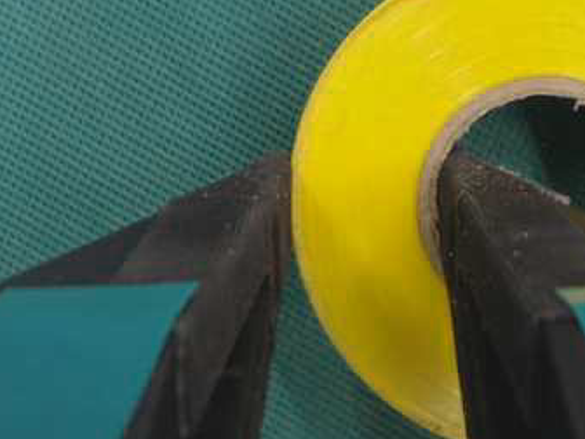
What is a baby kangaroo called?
a joey
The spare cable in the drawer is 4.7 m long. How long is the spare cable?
4.7 m
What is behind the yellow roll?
A green textured surface is behind the yellow roll.
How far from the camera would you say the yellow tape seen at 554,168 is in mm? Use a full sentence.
The z-distance from the camera to the yellow tape seen at 554,168 is 178 mm.
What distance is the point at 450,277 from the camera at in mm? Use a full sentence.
The point at 450,277 has a depth from the camera of 152 mm.
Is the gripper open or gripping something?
It is gripping the side of a roll of tape.
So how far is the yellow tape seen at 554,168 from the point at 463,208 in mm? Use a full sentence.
As the crow flies, the yellow tape seen at 554,168 to the point at 463,208 is 44 mm.
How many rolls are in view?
one
